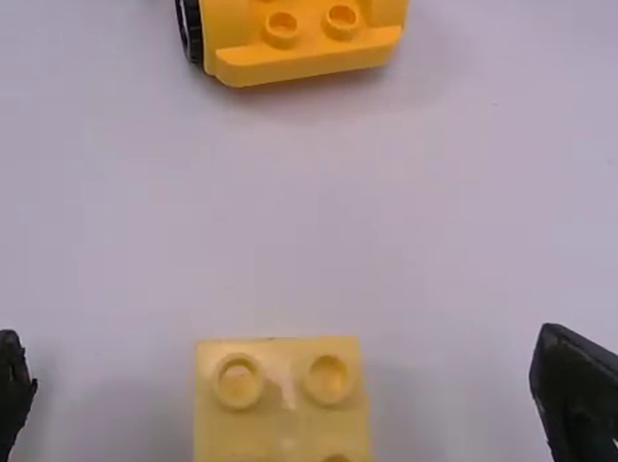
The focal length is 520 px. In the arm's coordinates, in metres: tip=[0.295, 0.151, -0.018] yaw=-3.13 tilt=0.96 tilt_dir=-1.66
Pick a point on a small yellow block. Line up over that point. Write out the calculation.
Small yellow block: at (282, 406)
Where the gripper would land: (278, 360)
Offset right in the image ≈ 0.001 m
Offset up in the image ≈ -0.008 m
Image right, in the arm's axes = (cos(yaw), sin(yaw)) = (cos(-3.13), sin(-3.13)) = (-1.000, -0.012)
Image up, in the arm's axes = (-sin(yaw), cos(yaw)) = (0.012, -1.000)
Move = offset right × image right + offset up × image up = 0.001 × (-1.000, -0.012) + (-0.008) × (0.012, -1.000) = (-0.001, 0.008) m
New position = tip + move = (0.295, 0.151) + (-0.001, 0.008) = (0.294, 0.159) m
Length of the move = √((-0.001)² + 0.008²) = 0.008 m
Lined up before the move (within 0.02 m)? 0.008 < 0.02, so yes
